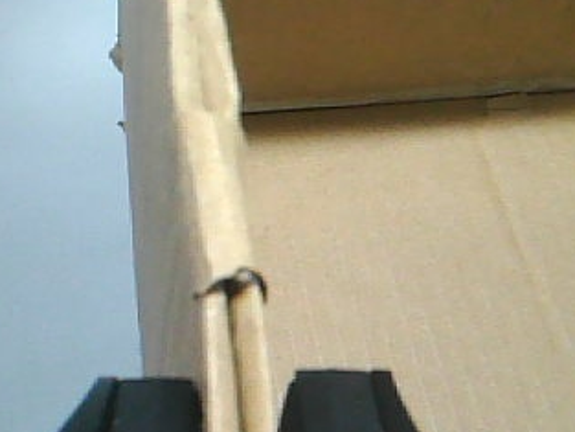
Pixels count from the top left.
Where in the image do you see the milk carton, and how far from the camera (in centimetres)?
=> milk carton not found
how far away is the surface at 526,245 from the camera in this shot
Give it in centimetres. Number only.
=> 34.8
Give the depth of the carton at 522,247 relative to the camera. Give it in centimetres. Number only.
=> 34.7
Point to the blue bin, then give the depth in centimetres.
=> no blue bin in view
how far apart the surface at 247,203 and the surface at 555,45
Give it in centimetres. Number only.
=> 13.1
